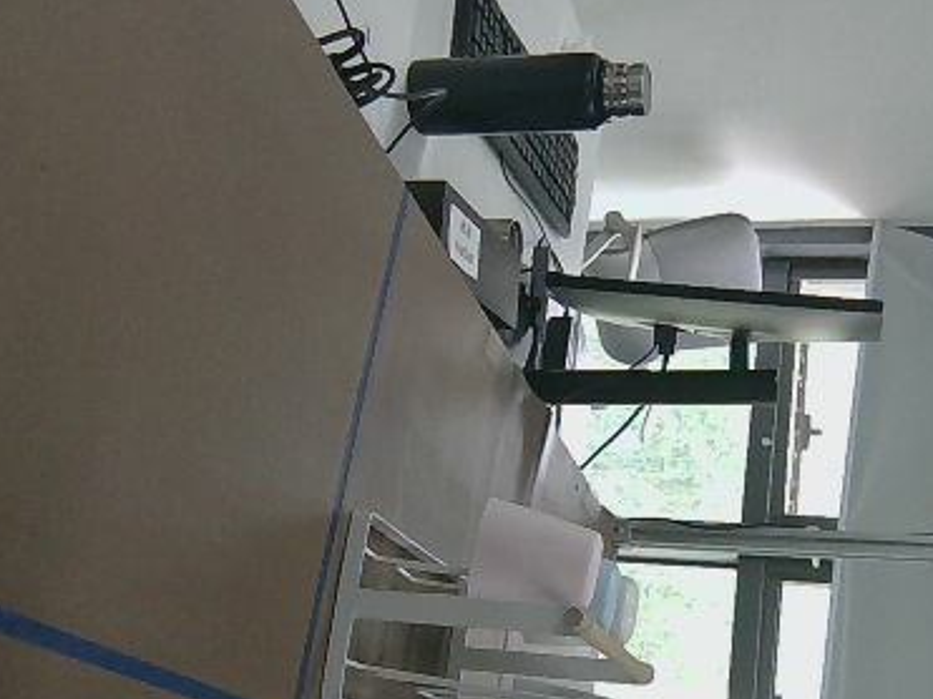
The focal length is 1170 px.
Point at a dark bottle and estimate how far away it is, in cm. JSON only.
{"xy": [521, 94], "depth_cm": 108.5}
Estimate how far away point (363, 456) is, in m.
0.822
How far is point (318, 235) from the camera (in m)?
0.739
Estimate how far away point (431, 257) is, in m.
0.921
